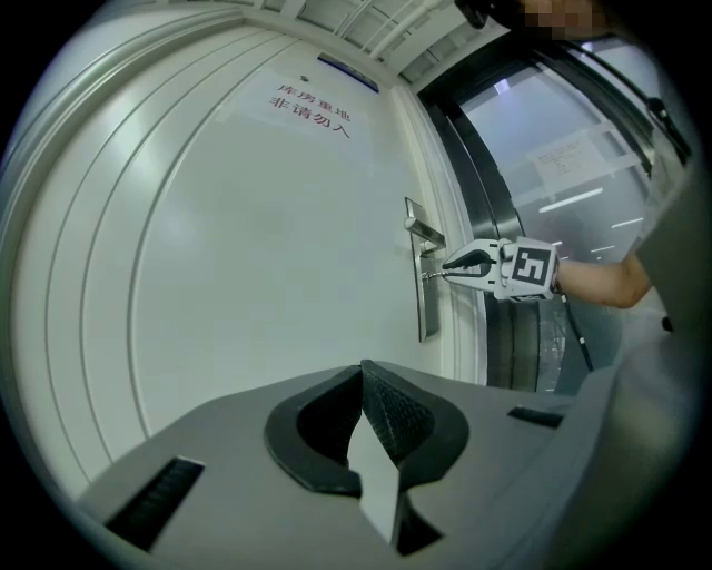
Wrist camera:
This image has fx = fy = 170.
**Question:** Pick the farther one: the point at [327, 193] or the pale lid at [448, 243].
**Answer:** I can't tell, because I don't see any pale lid.

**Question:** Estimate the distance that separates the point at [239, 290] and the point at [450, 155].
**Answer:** 105.1 centimeters

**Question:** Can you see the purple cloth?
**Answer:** no

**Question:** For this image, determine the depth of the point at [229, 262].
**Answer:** 15.8 centimeters

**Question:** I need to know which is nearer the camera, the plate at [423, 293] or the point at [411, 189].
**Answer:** the plate at [423, 293]

